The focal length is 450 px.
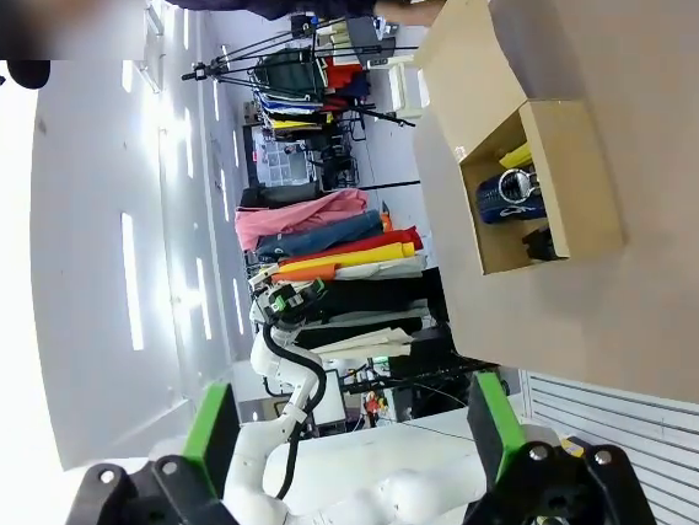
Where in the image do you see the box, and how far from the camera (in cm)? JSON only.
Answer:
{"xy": [585, 182], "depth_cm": 44.2}

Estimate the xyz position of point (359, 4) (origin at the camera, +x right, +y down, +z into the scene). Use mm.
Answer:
(19, -489, 746)

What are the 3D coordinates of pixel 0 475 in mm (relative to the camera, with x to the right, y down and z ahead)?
(-1632, 998, 1441)

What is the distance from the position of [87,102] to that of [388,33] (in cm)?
271.7

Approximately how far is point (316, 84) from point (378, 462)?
346.5 centimetres

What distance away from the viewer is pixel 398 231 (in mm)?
2158

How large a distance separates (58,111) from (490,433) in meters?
3.06

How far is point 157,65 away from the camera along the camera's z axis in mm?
4502

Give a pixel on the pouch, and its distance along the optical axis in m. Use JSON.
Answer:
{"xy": [492, 203], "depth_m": 0.556}

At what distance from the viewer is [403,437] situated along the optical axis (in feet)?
6.42

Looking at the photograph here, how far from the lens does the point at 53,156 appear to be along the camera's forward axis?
7.300 ft

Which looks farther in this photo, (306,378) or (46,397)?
(46,397)

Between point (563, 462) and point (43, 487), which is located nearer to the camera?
point (563, 462)

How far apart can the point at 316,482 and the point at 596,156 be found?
1.71 metres

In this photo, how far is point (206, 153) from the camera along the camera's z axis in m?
5.86

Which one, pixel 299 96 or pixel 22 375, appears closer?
pixel 22 375

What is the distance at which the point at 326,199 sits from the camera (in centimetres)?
226.8

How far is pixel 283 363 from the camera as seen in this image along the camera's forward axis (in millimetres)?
1013

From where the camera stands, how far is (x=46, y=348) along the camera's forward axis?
75.02 inches
